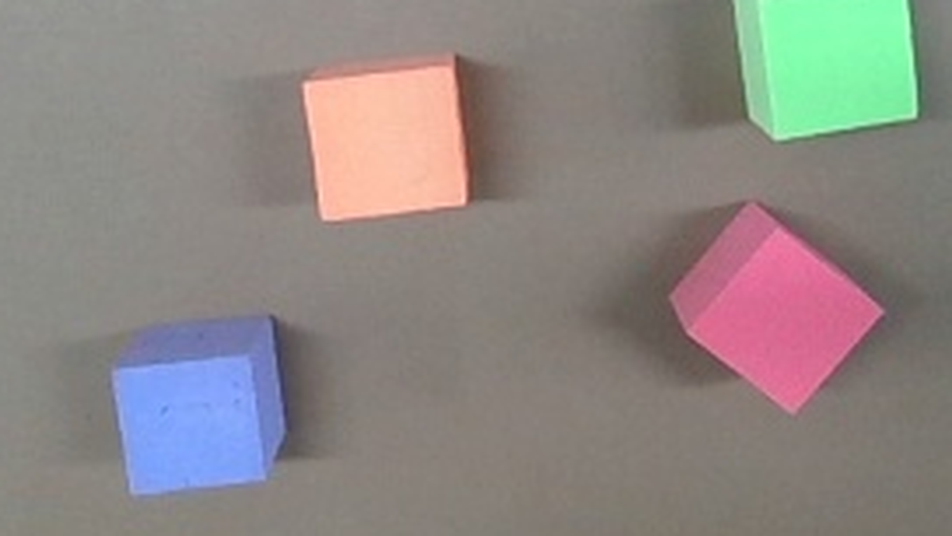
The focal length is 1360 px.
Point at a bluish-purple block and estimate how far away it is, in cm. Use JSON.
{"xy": [194, 387], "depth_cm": 59.3}
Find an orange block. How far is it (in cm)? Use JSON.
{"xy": [379, 117], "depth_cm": 56.7}
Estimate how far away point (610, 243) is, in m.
0.64
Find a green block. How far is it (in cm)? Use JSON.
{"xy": [824, 43], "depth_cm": 55.3}
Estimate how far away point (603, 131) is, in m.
0.63
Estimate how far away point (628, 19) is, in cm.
61.7
